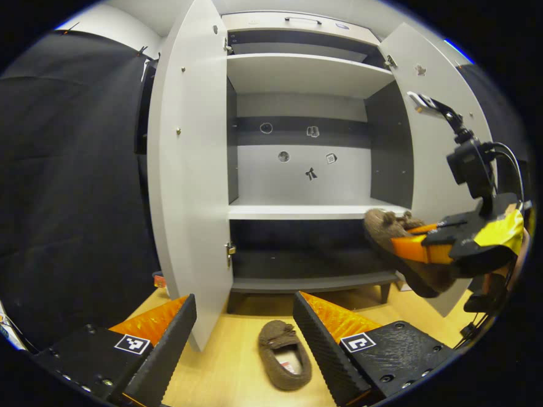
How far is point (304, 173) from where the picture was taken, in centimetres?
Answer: 64.4 cm
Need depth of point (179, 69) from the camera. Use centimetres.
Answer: 15.4 cm
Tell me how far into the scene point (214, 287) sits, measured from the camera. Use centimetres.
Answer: 29.7 cm
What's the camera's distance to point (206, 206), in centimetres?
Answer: 27.3 cm
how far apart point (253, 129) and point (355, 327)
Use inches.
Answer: 25.6 in
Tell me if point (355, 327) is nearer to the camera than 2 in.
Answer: No
